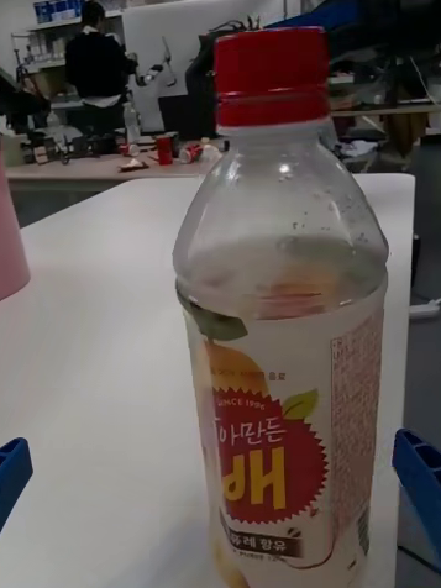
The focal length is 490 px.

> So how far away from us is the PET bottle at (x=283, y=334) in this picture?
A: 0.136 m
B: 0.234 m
A
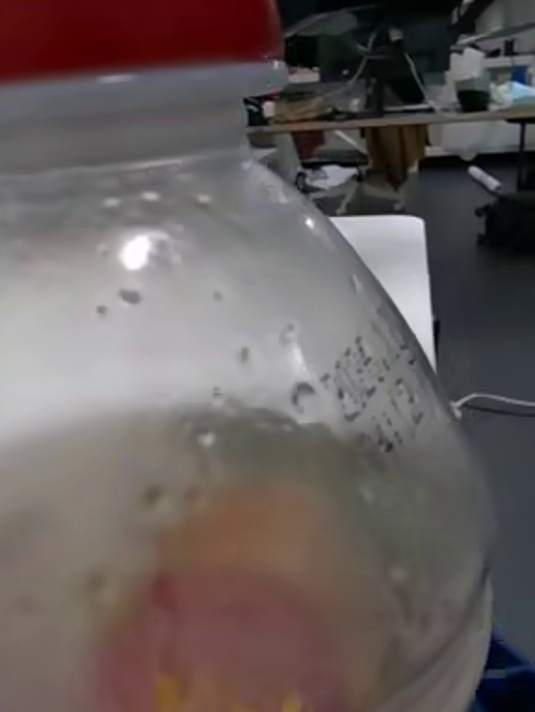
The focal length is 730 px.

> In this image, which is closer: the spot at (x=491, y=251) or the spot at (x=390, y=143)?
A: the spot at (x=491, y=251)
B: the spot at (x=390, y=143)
A
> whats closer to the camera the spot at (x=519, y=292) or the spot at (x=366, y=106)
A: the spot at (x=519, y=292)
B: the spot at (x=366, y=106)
A
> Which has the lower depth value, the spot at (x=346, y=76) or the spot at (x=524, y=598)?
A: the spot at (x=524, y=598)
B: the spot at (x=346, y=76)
A
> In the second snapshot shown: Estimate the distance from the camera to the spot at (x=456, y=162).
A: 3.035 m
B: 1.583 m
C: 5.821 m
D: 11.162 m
C
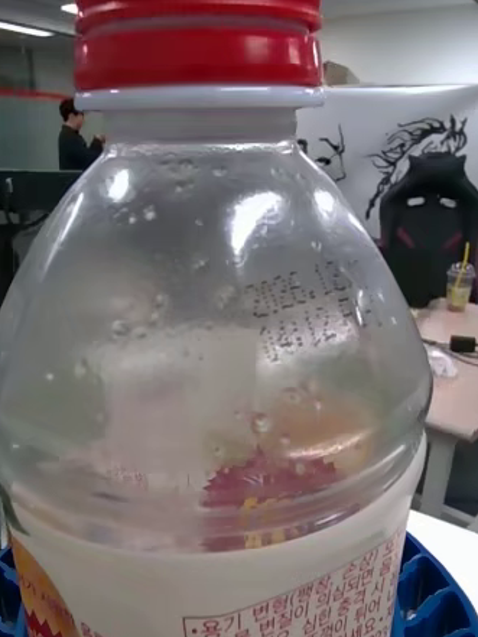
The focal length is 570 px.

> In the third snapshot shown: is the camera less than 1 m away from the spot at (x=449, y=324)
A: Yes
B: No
B
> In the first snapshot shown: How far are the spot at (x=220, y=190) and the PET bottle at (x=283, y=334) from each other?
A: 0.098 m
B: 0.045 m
B
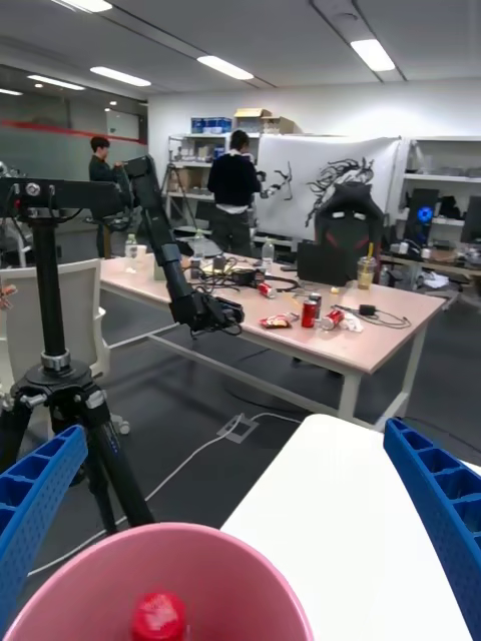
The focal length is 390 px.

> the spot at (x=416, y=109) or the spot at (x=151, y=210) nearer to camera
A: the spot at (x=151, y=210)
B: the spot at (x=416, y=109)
A
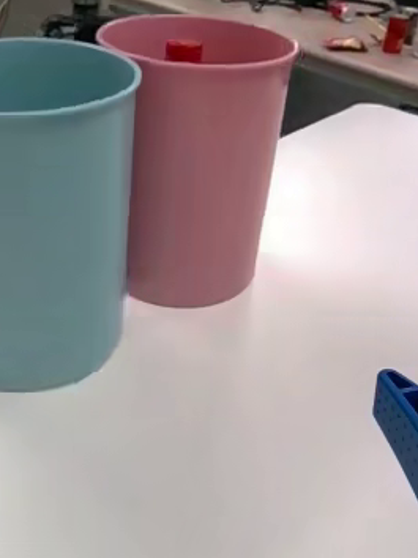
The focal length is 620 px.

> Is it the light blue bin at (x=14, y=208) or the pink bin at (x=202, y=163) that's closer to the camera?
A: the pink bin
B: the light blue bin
B
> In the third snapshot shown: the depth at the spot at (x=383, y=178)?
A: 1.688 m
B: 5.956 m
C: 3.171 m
B
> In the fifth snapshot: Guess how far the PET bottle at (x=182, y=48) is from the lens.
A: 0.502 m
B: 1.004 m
A
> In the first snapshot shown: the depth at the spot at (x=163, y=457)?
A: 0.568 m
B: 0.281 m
B
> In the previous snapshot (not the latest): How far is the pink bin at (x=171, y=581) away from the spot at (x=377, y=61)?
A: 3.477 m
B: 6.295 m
B
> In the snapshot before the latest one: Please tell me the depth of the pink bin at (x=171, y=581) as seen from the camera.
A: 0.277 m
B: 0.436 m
A
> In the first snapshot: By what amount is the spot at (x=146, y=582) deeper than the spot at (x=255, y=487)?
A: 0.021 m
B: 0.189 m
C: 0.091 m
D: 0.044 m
D
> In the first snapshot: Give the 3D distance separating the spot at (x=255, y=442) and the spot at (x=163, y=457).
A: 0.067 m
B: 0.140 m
B
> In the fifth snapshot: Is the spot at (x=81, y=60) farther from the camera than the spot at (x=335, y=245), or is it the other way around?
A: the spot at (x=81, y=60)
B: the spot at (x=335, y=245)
B
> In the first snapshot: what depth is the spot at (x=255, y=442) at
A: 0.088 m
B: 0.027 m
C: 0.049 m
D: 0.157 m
D
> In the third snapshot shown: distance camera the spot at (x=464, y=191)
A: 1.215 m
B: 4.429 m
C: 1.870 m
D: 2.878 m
D
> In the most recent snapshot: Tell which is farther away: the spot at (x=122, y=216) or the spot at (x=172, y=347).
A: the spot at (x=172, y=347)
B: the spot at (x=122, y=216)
A
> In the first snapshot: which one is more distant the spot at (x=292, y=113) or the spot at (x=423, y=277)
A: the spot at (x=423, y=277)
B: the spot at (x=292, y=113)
A
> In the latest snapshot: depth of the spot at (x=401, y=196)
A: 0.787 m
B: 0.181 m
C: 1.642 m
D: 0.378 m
A
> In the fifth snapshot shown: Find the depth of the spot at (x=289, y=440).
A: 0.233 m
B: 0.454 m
B
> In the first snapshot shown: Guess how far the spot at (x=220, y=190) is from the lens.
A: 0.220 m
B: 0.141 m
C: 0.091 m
B
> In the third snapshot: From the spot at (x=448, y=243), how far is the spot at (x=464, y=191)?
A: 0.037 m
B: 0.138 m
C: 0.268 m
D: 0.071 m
C
